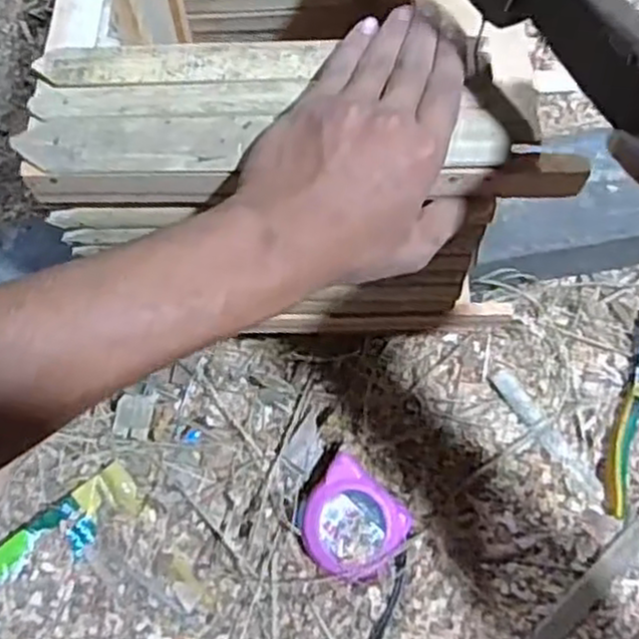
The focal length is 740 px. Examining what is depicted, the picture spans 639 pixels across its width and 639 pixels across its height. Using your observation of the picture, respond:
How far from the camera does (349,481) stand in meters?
0.597

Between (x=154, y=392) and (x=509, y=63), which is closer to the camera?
(x=509, y=63)

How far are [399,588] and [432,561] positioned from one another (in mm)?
33

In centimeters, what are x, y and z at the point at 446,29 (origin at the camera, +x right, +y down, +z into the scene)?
(6.7, -15.2, 37.2)

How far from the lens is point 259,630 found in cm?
60.4

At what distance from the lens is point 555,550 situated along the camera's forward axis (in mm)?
621

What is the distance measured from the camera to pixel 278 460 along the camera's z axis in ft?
2.050

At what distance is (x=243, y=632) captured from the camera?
604 mm

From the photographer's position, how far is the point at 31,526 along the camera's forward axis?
59.1cm

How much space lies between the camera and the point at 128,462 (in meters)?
0.623

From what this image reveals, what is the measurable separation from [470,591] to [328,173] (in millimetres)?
411

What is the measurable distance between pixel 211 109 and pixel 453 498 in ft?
1.304

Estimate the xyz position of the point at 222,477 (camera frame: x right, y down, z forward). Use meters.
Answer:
(-0.081, 0.127, 0.629)

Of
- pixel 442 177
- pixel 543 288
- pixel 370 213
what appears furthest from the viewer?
pixel 543 288

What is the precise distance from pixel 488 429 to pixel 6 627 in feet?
1.319

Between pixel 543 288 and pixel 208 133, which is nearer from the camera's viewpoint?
pixel 208 133

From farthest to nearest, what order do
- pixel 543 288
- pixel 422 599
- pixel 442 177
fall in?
1. pixel 543 288
2. pixel 422 599
3. pixel 442 177

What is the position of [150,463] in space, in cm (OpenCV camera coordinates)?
(-14.0, 11.6, 62.5)

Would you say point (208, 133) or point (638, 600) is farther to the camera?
point (638, 600)

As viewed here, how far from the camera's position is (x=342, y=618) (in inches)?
23.32

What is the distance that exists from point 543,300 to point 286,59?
1.260 ft

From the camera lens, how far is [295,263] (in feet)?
1.058

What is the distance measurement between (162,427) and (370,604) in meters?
0.212
